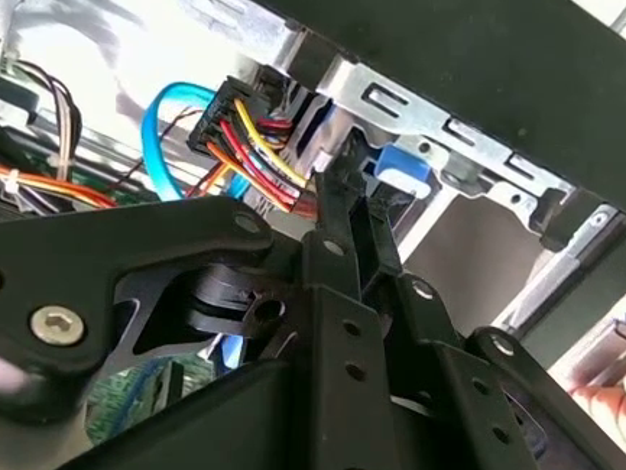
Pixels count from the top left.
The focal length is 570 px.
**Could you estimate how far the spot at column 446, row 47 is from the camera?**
~5.4in.

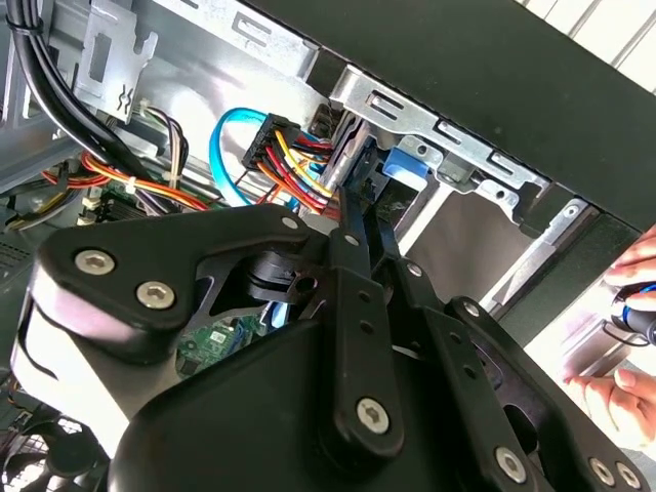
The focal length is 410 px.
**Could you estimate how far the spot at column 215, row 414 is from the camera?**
~2.4in.

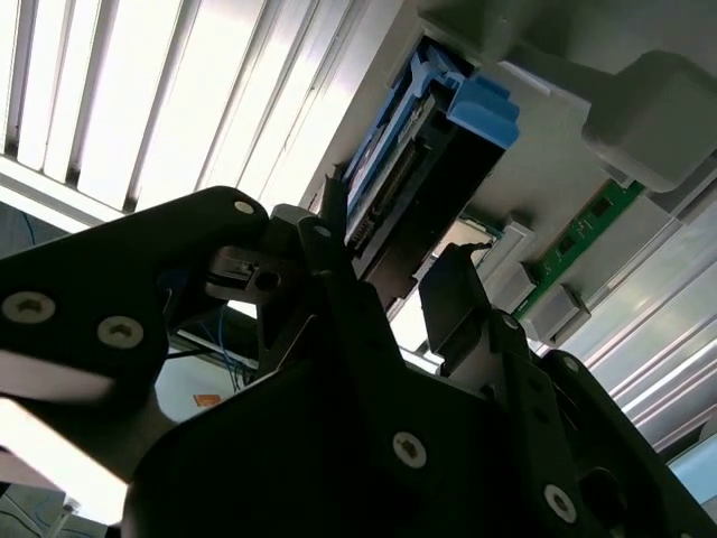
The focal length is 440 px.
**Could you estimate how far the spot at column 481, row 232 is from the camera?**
~10.6in.

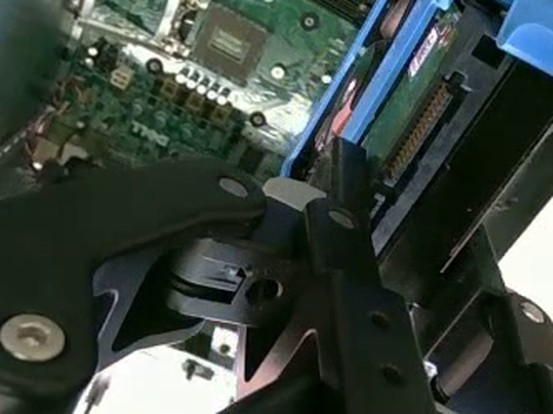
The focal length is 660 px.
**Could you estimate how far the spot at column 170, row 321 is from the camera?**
~4.2in.

